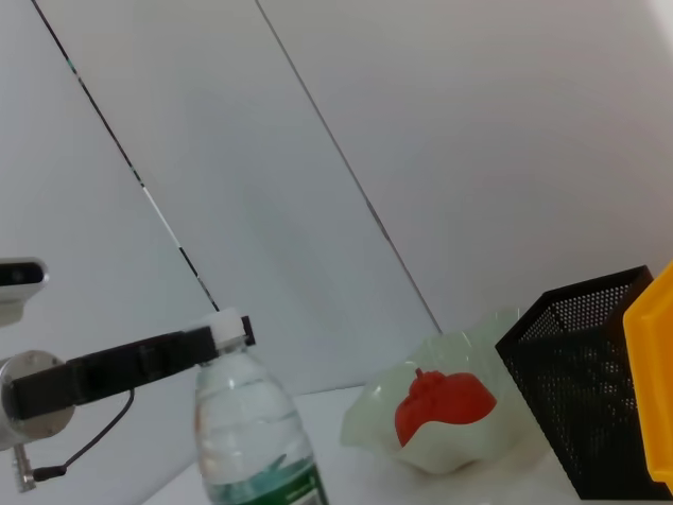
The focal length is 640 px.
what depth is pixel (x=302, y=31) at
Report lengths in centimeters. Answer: 64.5
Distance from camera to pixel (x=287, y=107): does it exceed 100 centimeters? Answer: No.
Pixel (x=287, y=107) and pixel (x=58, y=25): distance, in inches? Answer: 17.6
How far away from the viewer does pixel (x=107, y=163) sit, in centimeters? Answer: 95.3
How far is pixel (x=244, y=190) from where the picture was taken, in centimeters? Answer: 82.4
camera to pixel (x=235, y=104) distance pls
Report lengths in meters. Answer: 0.765
